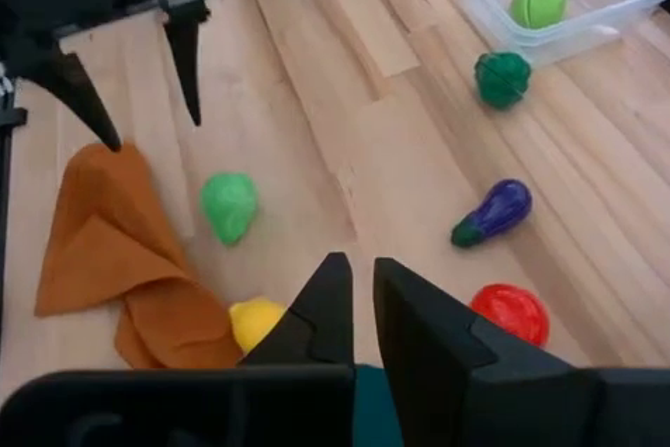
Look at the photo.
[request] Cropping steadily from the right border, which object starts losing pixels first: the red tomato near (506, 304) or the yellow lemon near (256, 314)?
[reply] the red tomato
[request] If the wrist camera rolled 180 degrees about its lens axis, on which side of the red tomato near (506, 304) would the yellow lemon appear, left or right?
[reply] right
